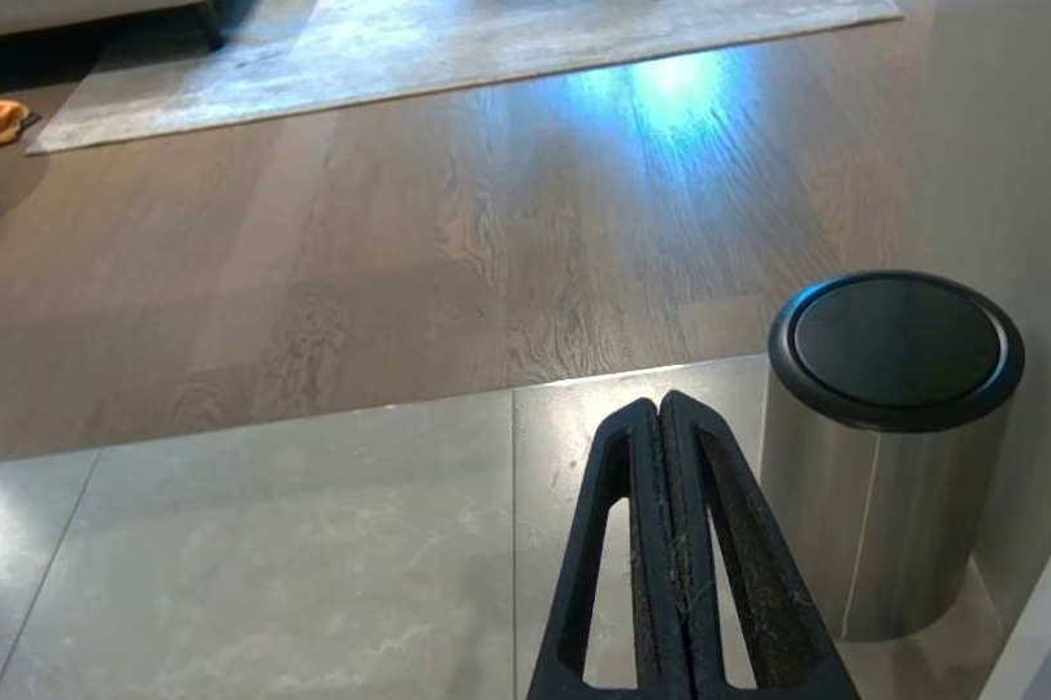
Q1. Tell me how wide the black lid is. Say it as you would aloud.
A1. twenty centimetres

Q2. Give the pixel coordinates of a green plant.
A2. no green plant in view

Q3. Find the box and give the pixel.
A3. not in view

